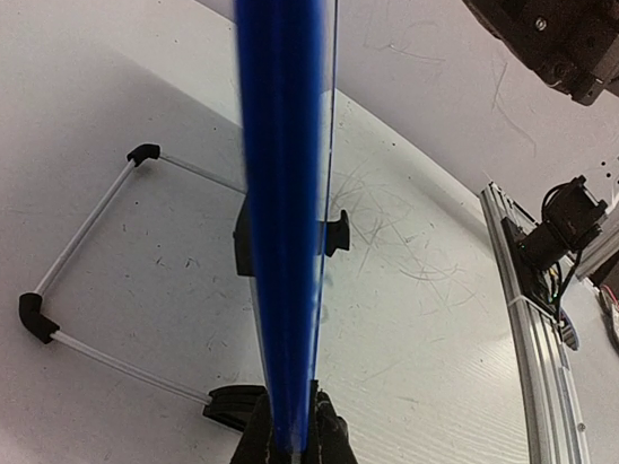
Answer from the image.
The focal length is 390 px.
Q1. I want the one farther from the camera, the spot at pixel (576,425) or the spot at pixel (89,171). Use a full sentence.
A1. Given the spot at pixel (576,425) and the spot at pixel (89,171), the farther one from the lens is the spot at pixel (576,425).

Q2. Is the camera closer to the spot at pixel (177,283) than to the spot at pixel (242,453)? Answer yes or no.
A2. no

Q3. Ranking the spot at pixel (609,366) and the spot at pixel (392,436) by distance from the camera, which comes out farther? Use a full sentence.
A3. Between the spot at pixel (609,366) and the spot at pixel (392,436), the one lying at greater depth is the spot at pixel (609,366).

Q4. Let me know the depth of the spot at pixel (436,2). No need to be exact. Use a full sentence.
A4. The depth of the spot at pixel (436,2) is 52 cm.

